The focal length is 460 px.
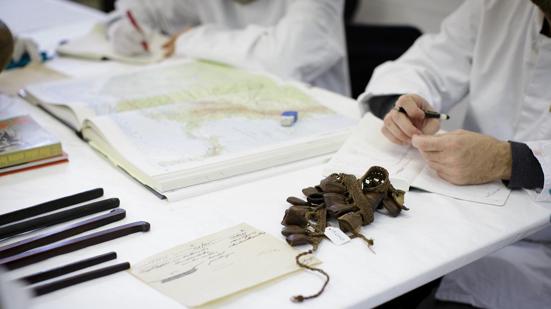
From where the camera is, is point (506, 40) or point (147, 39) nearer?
point (506, 40)

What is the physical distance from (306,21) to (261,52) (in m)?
0.20

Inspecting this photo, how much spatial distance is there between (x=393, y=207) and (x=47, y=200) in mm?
624

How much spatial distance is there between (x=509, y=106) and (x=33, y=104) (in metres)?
1.33

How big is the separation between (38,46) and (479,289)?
173cm

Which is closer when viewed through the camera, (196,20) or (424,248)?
(424,248)

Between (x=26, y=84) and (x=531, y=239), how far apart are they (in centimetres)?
153

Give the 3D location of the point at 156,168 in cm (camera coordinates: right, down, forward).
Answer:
(-23, 3, 89)

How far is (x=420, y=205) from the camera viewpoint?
32.5 inches

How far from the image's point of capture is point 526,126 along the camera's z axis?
3.87ft

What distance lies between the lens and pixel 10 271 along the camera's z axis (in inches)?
25.2

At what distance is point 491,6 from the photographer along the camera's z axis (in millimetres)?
1221

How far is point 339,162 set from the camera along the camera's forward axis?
941 millimetres

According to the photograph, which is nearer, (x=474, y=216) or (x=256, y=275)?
(x=256, y=275)

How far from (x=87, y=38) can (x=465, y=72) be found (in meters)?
1.47

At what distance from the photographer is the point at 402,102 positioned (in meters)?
1.02

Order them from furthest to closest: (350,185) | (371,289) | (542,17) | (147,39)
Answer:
(147,39) → (542,17) → (350,185) → (371,289)

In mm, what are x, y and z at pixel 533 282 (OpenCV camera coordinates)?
(577, 285, 1031)

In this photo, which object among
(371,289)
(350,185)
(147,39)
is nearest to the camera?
(371,289)

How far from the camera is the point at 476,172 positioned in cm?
87

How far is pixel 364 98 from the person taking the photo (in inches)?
47.5

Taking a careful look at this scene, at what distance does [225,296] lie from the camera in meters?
0.59

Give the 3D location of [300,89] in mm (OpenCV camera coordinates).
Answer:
(73, -193, 1370)
